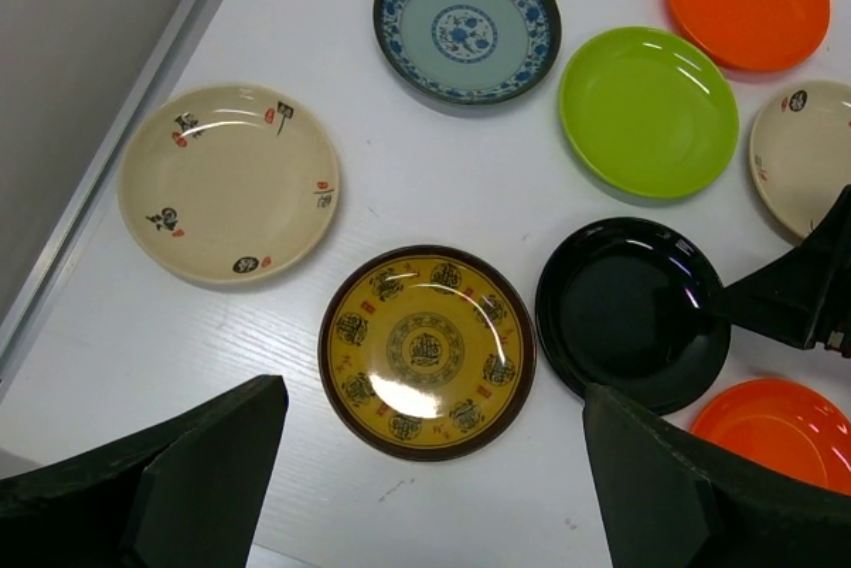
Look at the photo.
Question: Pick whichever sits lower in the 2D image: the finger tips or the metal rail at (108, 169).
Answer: the finger tips

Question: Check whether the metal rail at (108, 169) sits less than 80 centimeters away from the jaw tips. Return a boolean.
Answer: true

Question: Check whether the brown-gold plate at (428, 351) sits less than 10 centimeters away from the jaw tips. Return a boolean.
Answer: false

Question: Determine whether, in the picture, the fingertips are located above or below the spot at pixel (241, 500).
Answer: above

